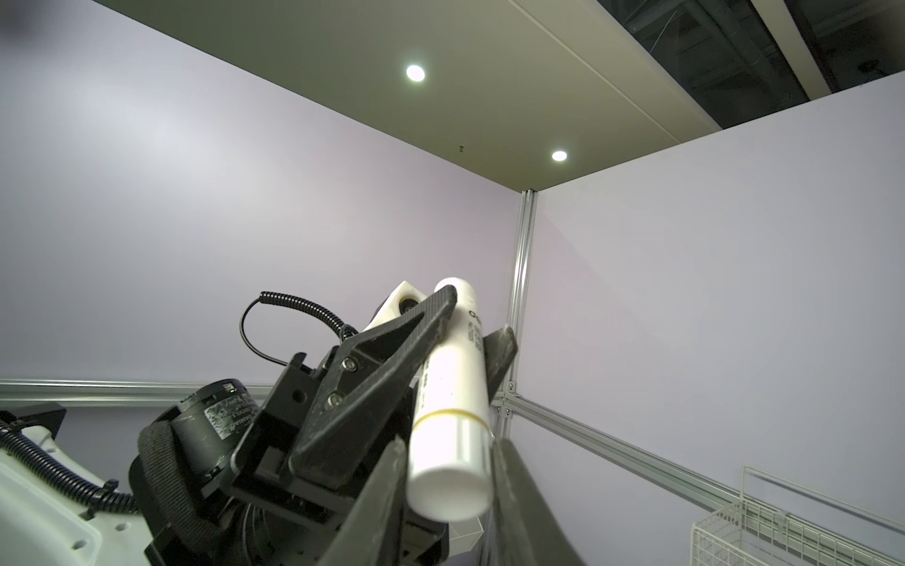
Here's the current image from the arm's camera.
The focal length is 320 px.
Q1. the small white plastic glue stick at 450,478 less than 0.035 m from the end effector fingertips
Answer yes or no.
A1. Yes

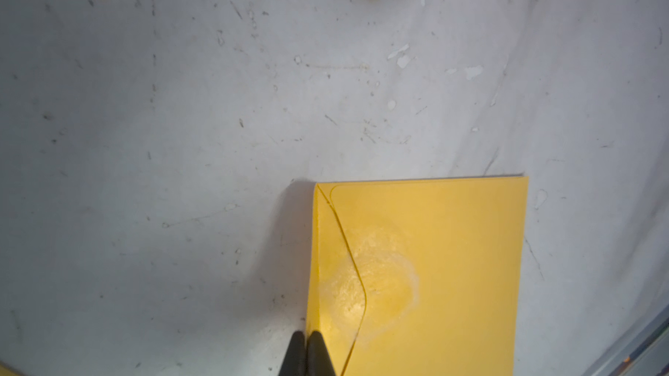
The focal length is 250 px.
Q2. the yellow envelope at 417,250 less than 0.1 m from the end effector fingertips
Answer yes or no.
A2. Yes

